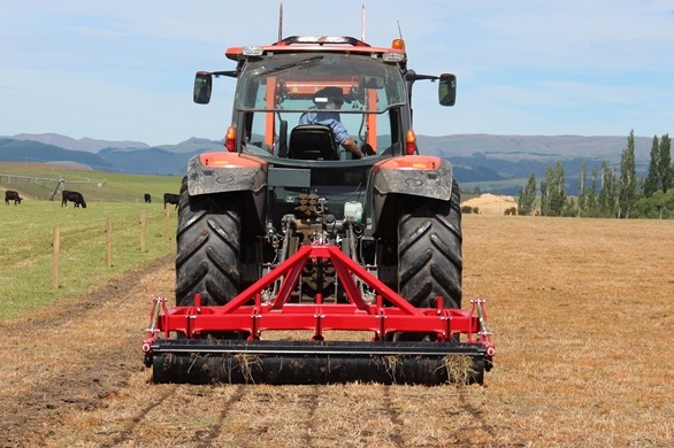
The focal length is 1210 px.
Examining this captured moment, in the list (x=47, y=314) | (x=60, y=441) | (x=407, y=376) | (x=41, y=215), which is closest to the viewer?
(x=60, y=441)

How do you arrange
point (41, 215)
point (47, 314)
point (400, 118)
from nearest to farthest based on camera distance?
point (400, 118) < point (47, 314) < point (41, 215)

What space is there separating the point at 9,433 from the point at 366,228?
4.04 meters

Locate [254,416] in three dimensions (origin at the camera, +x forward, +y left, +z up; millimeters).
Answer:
(8199, 559, -1309)

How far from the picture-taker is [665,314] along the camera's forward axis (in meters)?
19.0

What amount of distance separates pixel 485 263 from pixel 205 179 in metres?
22.5

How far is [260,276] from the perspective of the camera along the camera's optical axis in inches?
432

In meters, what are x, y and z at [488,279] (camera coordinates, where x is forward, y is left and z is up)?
(25.76, -3.22, -1.19)

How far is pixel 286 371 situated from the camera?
29.8ft

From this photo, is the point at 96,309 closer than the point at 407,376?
No

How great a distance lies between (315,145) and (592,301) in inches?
443

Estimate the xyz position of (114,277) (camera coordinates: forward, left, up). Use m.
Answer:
(25.31, 4.68, -1.13)

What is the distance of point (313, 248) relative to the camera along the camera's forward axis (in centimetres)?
931

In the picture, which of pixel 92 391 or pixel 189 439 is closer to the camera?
pixel 189 439

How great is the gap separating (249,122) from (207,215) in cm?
165

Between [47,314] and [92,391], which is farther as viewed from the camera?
[47,314]

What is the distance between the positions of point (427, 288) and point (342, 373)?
115 cm

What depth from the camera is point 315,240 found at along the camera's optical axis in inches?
400

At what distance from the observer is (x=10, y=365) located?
11.3m

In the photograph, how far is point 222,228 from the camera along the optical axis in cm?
996

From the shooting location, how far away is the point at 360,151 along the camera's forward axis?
1099 cm

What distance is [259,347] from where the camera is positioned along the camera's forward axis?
9023mm

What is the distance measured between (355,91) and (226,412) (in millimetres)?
3706
